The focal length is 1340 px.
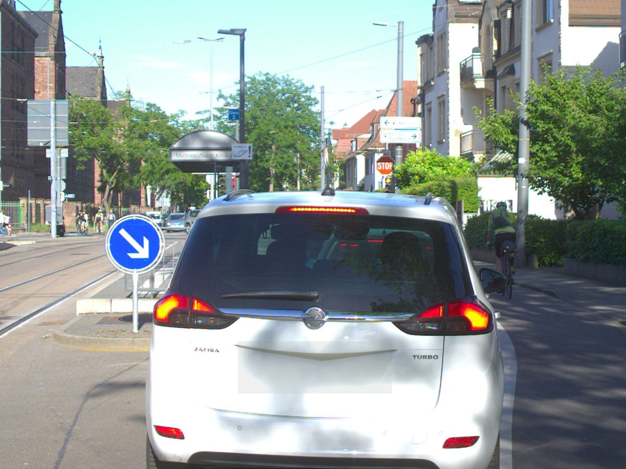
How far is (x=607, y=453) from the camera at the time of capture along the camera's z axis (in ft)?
29.2

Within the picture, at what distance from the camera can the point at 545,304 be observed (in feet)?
75.0

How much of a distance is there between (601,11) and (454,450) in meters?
45.5

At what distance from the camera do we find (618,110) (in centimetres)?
3090

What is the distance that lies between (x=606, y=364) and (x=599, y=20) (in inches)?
1471

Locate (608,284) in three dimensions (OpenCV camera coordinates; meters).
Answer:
(5.96, 1.01, 27.12)

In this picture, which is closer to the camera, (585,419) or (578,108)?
(585,419)

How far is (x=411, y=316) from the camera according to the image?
6.24 m

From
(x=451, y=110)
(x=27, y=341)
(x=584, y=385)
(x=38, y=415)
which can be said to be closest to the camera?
(x=38, y=415)

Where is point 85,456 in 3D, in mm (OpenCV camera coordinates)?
(-1413, 1376, 8343)

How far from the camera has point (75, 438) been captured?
9089mm

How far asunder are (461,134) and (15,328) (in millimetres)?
51193

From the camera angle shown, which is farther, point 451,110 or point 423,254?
point 451,110

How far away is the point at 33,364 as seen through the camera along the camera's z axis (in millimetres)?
13180

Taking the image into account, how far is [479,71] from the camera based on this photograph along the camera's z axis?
6561 centimetres

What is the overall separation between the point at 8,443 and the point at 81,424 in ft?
2.63

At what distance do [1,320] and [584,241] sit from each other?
1576 cm

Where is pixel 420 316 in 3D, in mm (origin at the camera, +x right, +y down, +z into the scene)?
(502, 381, 6246)

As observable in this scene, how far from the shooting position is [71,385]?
11649 mm

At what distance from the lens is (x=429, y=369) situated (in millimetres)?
6234

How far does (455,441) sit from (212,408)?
3.78 ft

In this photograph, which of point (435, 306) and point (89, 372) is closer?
point (435, 306)

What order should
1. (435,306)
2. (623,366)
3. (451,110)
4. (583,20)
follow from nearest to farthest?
(435,306) < (623,366) < (583,20) < (451,110)
